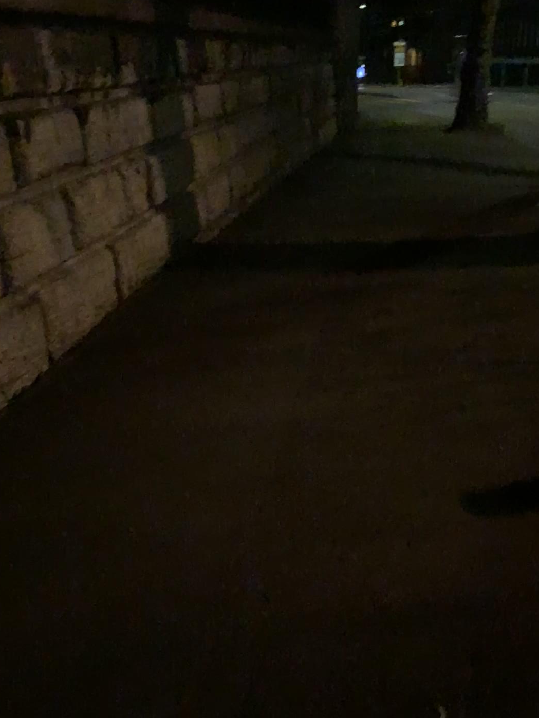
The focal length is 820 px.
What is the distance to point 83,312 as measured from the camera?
16.2ft

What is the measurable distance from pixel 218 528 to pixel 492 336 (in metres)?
2.59

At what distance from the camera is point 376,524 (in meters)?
2.88

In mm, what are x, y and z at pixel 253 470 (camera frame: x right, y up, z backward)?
(-65, -444, -3294)

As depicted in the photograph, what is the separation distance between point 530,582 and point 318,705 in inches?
32.9

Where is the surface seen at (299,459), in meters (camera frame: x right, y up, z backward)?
(0.12, -0.41, -3.38)

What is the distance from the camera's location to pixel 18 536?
9.28 ft

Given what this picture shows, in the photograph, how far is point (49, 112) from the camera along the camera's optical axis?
4.50 m

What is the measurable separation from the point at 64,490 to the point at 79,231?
2.20 metres

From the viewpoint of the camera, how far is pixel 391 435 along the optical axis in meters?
3.58

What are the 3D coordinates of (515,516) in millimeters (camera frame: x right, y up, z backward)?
(859, -551, -2896)

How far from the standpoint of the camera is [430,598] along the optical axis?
8.09ft

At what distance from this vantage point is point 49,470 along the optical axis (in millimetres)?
3303

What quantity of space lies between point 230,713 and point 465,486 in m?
1.42

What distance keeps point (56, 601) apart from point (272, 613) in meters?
0.64

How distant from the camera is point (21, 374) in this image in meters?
4.11

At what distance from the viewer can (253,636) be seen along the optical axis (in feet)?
7.59
